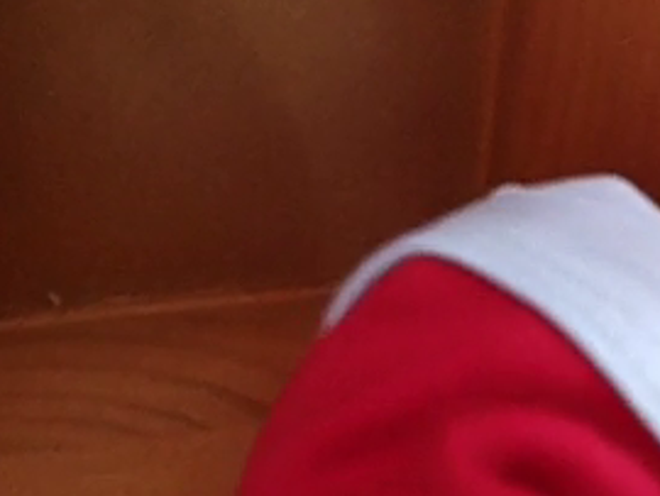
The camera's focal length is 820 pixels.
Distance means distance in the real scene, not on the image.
The direct distance between the spot at column 372, row 145 and the spot at column 641, row 160 works out to 0.038 m.
The depth of the spot at column 223, row 52 is 0.098 m.
Taking depth into account, the spot at column 223, row 52 and the spot at column 50, row 89 are 0.021 m apart.
